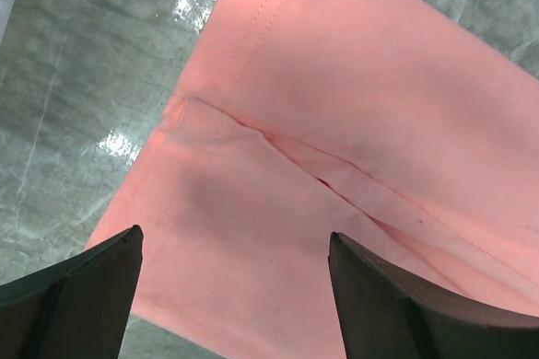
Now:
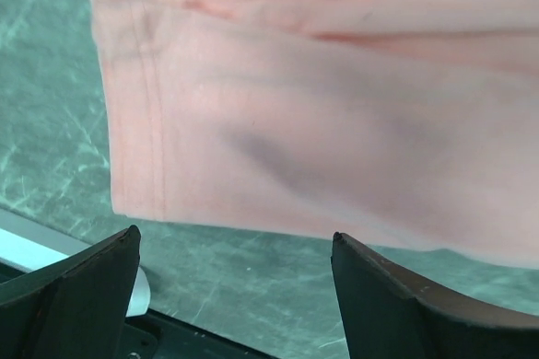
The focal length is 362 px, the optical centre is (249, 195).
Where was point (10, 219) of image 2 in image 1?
out of view
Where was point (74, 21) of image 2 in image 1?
hidden
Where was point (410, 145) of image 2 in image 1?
out of view
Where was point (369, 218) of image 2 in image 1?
out of view
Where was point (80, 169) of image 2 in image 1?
out of view
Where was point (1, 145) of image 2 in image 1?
out of view
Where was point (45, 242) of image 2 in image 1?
out of view
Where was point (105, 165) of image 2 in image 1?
out of view
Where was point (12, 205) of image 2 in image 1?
out of view
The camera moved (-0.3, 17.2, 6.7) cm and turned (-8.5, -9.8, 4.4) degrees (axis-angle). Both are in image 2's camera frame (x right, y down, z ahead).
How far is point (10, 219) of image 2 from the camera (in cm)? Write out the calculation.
Same point in image 1: out of view, so can't triangulate
Depth ≈ 26.9 cm
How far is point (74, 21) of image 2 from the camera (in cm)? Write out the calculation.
Same point in image 1: hidden, so can't triangulate
Depth ≈ 20.0 cm
